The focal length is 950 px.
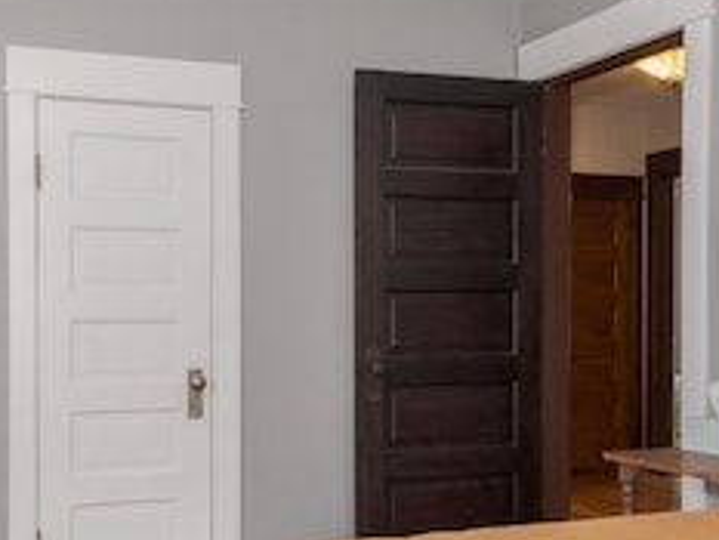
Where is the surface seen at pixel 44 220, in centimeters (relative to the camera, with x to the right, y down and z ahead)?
(-106, -17, 308)

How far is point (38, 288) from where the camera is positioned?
305 centimetres

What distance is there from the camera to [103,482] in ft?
10.4

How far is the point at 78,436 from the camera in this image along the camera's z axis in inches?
123

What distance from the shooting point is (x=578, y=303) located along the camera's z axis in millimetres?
6388

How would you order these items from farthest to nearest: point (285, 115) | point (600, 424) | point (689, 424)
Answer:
point (600, 424), point (285, 115), point (689, 424)

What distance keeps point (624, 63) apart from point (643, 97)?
2.94 meters

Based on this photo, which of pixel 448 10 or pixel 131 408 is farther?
pixel 448 10

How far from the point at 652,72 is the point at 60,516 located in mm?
3595

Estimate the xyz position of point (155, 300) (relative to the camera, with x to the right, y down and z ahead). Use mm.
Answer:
(-720, 108, 3265)

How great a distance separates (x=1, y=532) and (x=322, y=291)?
143cm

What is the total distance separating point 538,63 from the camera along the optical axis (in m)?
3.88

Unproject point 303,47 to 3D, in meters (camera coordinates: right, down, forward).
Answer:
(-0.23, -0.82, 3.59)

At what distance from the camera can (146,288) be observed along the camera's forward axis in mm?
3252

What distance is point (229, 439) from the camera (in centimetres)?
336

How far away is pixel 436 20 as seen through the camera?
3862mm

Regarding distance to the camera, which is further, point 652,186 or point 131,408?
point 652,186

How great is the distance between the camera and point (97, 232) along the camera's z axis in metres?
3.18

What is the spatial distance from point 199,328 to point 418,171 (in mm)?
1024

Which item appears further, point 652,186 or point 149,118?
point 652,186

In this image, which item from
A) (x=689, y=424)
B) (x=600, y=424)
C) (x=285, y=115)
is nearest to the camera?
(x=689, y=424)

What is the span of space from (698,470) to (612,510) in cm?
293

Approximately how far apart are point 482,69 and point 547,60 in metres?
0.25
